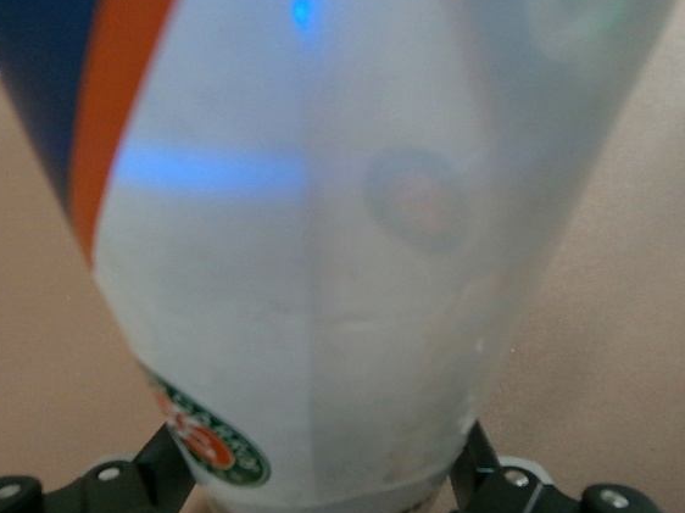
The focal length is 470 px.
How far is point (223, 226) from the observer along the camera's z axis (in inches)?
2.60

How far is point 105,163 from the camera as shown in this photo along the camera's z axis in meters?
0.07

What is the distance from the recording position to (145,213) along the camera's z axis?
0.07 metres

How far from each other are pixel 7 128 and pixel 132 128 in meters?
0.36

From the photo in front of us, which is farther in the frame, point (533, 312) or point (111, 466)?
point (533, 312)

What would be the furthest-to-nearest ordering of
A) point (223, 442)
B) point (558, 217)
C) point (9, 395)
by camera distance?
point (558, 217)
point (9, 395)
point (223, 442)

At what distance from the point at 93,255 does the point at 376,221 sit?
0.150 feet

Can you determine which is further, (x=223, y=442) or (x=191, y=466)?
(x=191, y=466)

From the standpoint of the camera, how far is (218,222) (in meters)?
0.07

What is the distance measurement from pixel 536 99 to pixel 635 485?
172 mm

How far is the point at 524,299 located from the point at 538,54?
18.5 cm

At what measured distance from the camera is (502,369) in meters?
0.22

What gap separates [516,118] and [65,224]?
270 mm

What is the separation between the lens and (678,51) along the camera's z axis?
542 mm

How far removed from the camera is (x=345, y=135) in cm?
6.3

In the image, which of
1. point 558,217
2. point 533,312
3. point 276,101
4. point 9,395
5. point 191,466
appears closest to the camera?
point 276,101

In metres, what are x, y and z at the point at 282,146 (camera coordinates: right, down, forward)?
(-0.008, -0.014, 0.062)

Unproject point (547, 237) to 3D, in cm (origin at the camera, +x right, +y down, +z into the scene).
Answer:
(12.8, -1.2, 28.9)

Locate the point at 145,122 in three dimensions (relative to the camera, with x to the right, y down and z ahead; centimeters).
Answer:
(-2.6, -1.8, 6.4)

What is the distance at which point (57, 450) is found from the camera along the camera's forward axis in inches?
7.35

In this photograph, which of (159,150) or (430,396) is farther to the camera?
(430,396)

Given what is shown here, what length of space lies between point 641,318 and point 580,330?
0.04 m

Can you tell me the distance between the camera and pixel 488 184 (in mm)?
82
